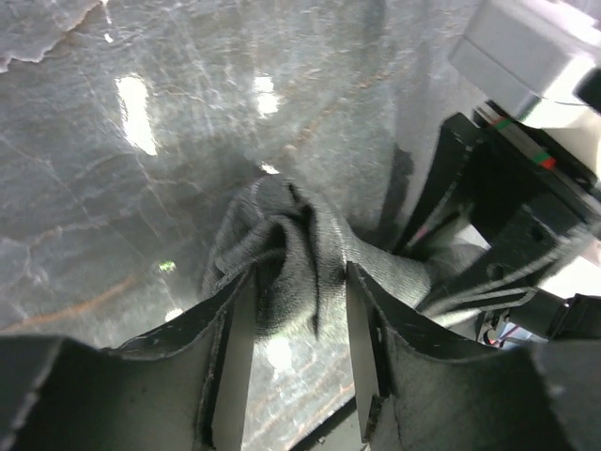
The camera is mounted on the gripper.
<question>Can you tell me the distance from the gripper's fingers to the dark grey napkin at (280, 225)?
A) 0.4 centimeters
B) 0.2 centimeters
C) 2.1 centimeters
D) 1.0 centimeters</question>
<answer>C</answer>
